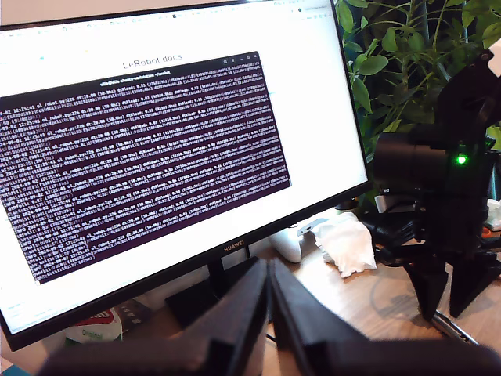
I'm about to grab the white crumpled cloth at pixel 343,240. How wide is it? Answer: Just about 3.5 inches.
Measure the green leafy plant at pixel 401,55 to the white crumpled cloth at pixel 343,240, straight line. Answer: Close to 14.8 inches.
